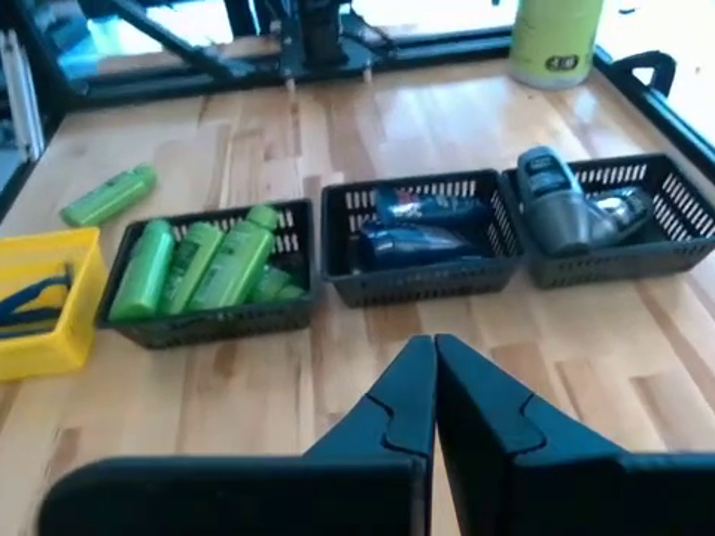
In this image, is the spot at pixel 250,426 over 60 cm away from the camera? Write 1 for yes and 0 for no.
0
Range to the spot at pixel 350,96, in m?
That's 0.635 m.
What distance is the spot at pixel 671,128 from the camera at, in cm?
The spot at pixel 671,128 sits about 50.3 cm away.
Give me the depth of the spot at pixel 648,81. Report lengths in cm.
The spot at pixel 648,81 sits about 58.5 cm away.
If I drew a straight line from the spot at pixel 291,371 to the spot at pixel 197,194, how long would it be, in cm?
It's about 25.3 cm.
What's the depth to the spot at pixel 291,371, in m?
0.360 m.
